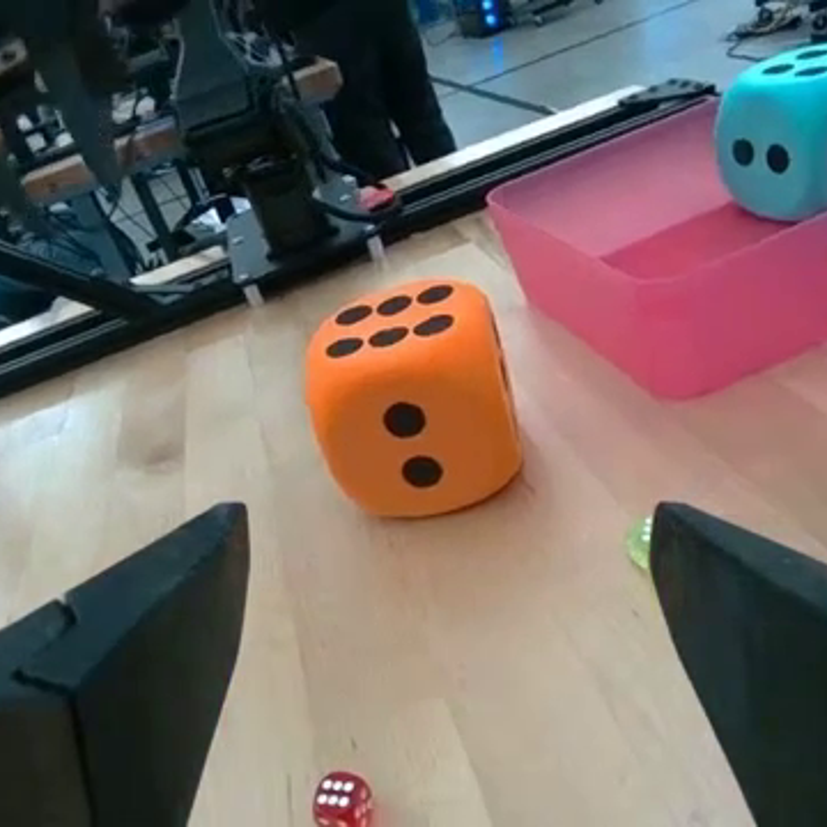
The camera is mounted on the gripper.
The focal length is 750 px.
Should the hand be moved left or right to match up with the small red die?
left
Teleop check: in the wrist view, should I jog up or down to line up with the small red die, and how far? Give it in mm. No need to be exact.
down: 129 mm
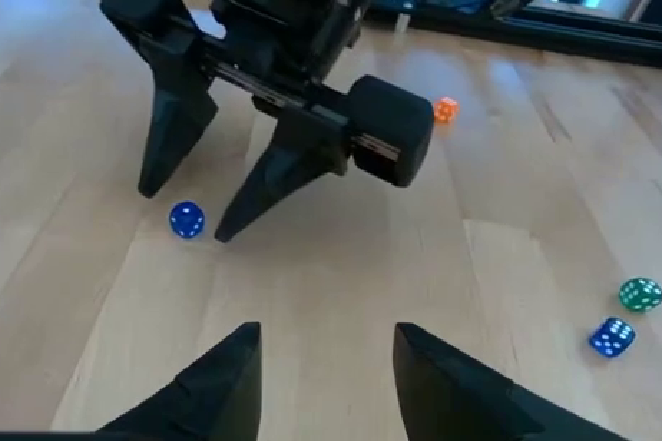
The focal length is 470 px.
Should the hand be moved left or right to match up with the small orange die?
right
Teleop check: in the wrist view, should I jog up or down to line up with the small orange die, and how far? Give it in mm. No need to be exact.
up: 46 mm
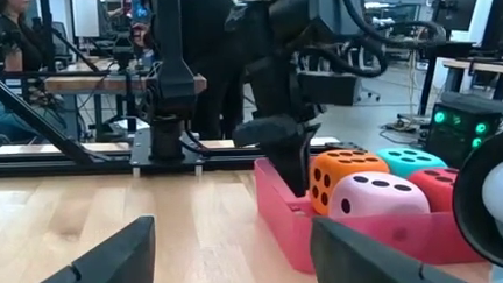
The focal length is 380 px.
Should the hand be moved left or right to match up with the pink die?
right
